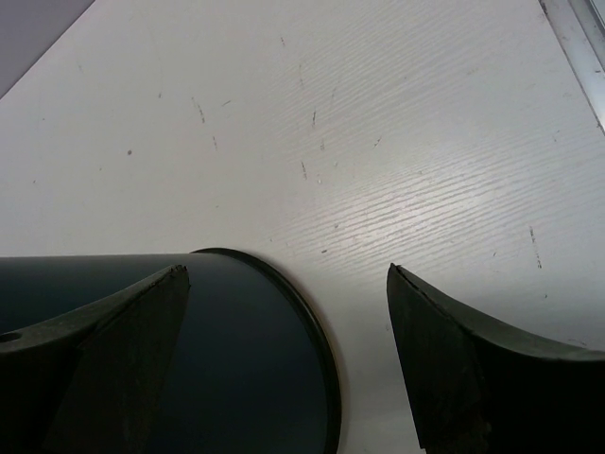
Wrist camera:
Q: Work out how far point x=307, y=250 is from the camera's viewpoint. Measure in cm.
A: 30.2 centimetres
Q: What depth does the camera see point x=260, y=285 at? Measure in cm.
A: 28.1 centimetres
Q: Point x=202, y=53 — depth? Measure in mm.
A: 369 millimetres
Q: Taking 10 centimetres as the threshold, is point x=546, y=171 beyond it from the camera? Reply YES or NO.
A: YES
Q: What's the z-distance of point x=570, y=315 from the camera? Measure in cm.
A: 21.5 centimetres
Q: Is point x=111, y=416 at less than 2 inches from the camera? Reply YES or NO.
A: NO
